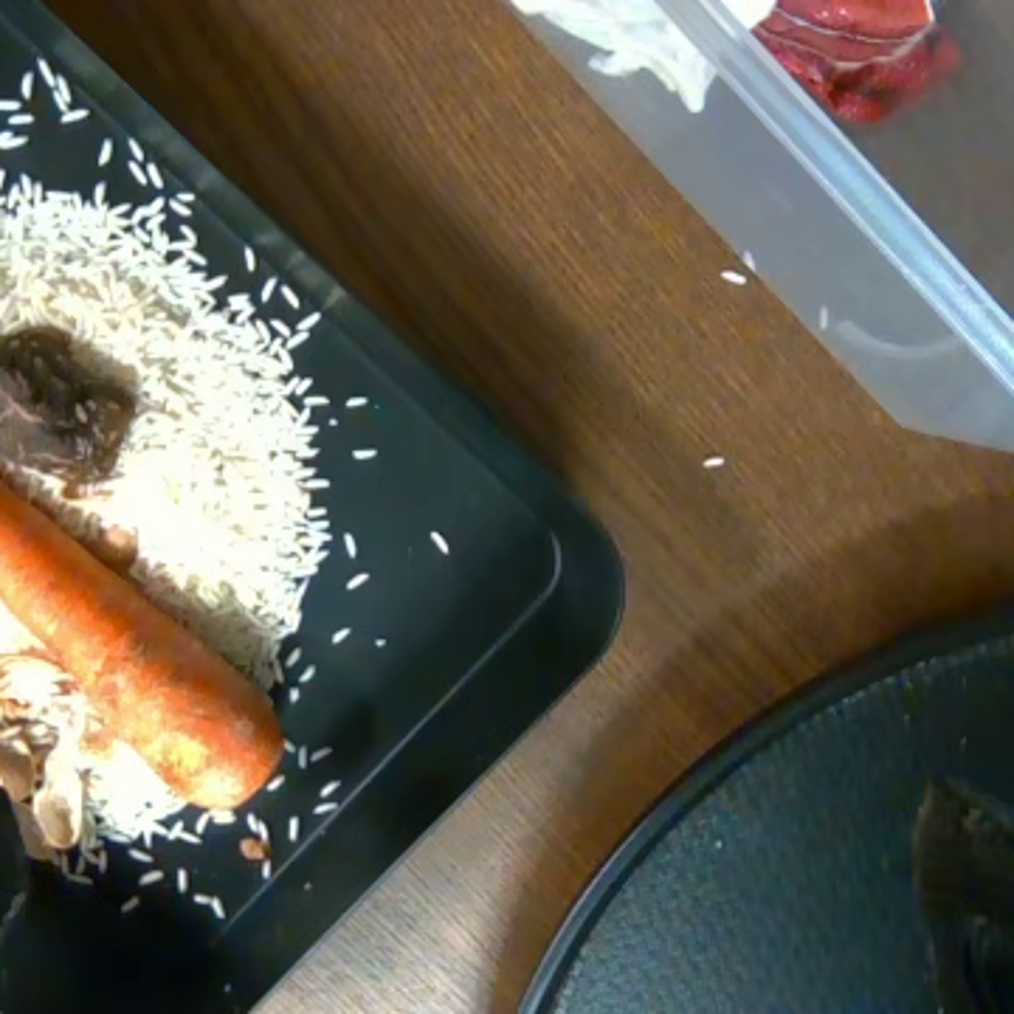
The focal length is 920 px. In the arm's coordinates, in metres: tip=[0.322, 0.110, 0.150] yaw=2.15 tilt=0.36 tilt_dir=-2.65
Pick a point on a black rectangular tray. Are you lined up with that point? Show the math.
Black rectangular tray: at (502, 536)
Where the gripper would land: (456, 579)
Error right in the image ≈ 0.013 m
Error up in the image ≈ 0.012 m
Image right, in the arm's axes = (cos(yaw), sin(yaw)) = (cos(2.15), sin(2.15)) = (-0.547, 0.837)
Image up, in the arm's axes = (-sin(yaw), cos(yaw)) = (-0.837, -0.547)
Move = error right × image right + error up × image up = 0.013 × (-0.547, 0.837) + 0.012 × (-0.837, -0.547) = (-0.017, 0.004) m
Target = tip + move = (0.322, 0.110) + (-0.017, 0.004) = (0.305, 0.114) m
Length of the move = √((-0.017)² + 0.004²) = 0.017 m
Lined up (within 0.02 m)? 0.017 < 0.02, so yes
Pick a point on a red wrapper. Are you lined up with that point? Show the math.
Red wrapper: at (854, 43)
Where the gripper would land: (456, 579)
Error right in the image ≈ 0.097 m
Error up in the image ≈ 0.137 m
Image right, in the arm's axes = (cos(yaw), sin(yaw)) = (cos(2.15), sin(2.15)) = (-0.547, 0.837)
Image up, in the arm's axes = (-sin(yaw), cos(yaw)) = (-0.837, -0.547)
Move = error right × image right + error up × image up = 0.097 × (-0.547, 0.837) + 0.137 × (-0.837, -0.547) = (-0.168, 0.006) m
Target = tip + move = (0.322, 0.110) + (-0.168, 0.006) = (0.154, 0.116) m
Length of the move = √((-0.168)² + 0.006²) = 0.168 m
Lined up (within 0.02 m)? 0.168 ≥ 0.02, so no
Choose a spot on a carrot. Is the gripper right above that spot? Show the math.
Carrot: at (69, 609)
Where the gripper would land: (456, 579)
Error right in the image ≈ -0.095 m
Error up in the image ≈ -0.004 m
Image right, in the arm's axes = (cos(yaw), sin(yaw)) = (cos(2.15), sin(2.15)) = (-0.547, 0.837)
Image up, in the arm's axes = (-sin(yaw), cos(yaw)) = (-0.837, -0.547)
Move = error right × image right + error up × image up = -0.095 × (-0.547, 0.837) + (-0.004) × (-0.837, -0.547) = (0.055, -0.077) m
Target = tip + move = (0.322, 0.110) + (0.055, -0.077) = (0.377, 0.033) m
Length of the move = √(0.055² + (-0.077)²) = 0.095 m
Lined up (within 0.02 m)? 0.095 ≥ 0.02, so no
